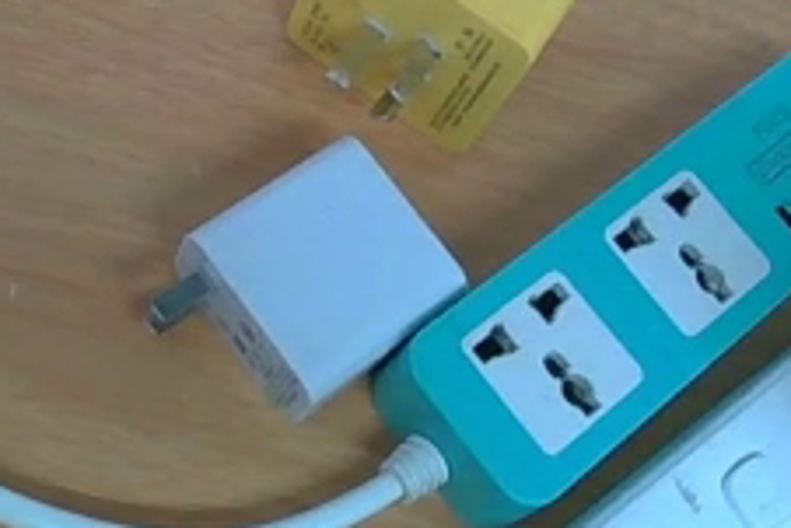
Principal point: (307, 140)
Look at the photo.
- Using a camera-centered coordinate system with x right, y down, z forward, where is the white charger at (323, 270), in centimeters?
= [0.4, 3.1, 32.1]
